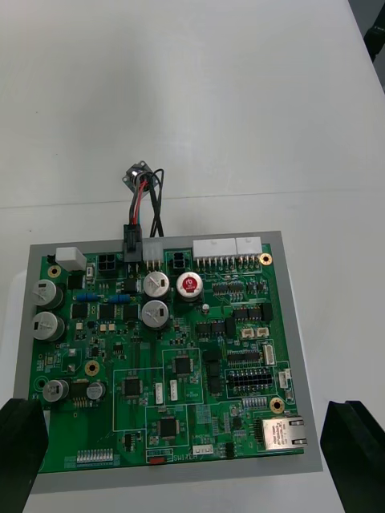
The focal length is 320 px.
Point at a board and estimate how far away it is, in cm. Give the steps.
Pixel: (208, 390)
Opposite edges: (32, 365), (286, 349)
Size in the image = √((286 - 32)² + (365 - 349)²) = 255 px
Actual size ≈ 17.4 cm
Distance = focal length × actual size / size in the image = 320 × 17.4 / 255 = 21.8 cm
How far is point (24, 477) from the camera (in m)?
0.082
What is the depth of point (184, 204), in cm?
41.7
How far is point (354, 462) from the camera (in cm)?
8.1
